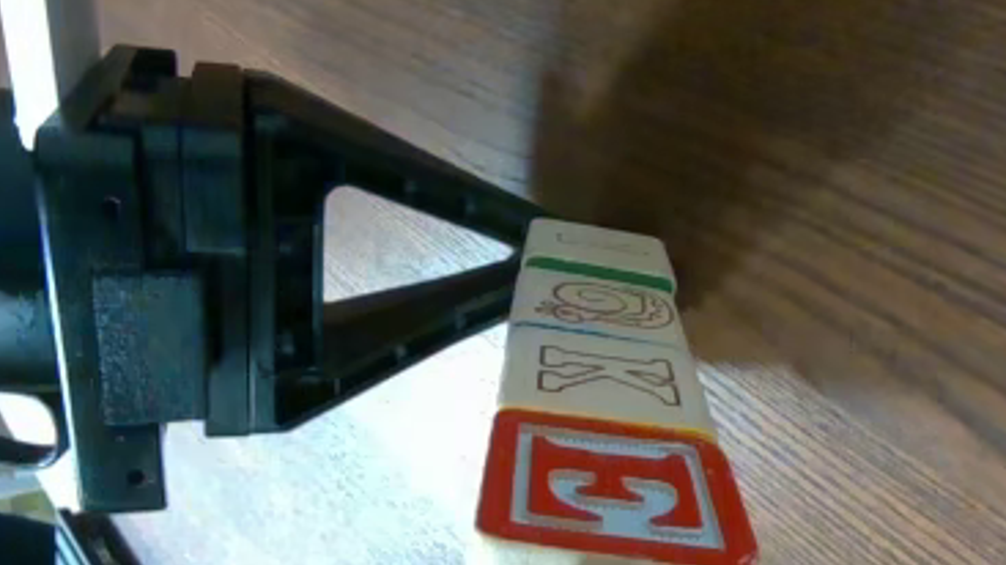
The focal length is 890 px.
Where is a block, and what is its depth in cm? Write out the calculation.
Pixel: (571, 374)
Edges: (506, 365), (702, 392)
Size in the image = √((702 − 506)² + (392 − 365)²) = 198 px
Physical size ≈ 2.7 cm
Distance from the camera = focal length × physical size ÷ size in the image = 890 × 2.7 ÷ 198 = 12.1 cm
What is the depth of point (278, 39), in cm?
29.7
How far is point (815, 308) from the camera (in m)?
0.17
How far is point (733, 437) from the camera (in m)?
0.19
